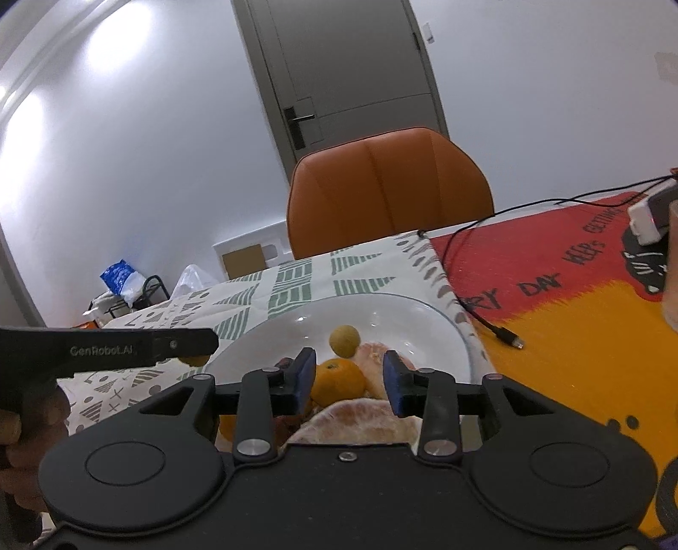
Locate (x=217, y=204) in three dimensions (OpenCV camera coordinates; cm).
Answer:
(-69.1, -39.9, 169.0)

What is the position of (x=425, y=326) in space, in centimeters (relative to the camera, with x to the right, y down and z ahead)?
(6.5, 3.9, 23.3)

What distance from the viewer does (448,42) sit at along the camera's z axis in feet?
3.51

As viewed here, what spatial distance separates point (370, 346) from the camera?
242mm

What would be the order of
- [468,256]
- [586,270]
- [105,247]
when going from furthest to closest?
[105,247]
[468,256]
[586,270]

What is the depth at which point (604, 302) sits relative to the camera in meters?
0.23

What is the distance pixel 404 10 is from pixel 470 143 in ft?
2.81

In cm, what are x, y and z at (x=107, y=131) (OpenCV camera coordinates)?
(-147.0, -90.8, 145.8)

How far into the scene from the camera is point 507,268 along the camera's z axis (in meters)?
0.34

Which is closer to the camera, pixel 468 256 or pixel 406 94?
pixel 468 256

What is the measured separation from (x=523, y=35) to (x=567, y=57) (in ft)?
0.65

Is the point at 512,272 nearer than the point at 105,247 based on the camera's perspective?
Yes

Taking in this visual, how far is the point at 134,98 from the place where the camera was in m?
1.40

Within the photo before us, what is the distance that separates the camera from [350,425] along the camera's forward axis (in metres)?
0.18

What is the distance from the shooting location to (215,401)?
83 mm

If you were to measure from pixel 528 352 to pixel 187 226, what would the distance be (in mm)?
1880

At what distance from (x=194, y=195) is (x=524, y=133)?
1659 mm

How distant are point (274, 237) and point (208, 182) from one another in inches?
19.73

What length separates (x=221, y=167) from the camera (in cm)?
160.4

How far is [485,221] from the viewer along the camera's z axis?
477 millimetres

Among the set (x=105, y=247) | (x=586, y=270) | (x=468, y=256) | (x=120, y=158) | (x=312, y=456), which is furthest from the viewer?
(x=105, y=247)

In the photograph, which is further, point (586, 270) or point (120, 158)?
point (120, 158)

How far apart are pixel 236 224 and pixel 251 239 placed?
126 millimetres
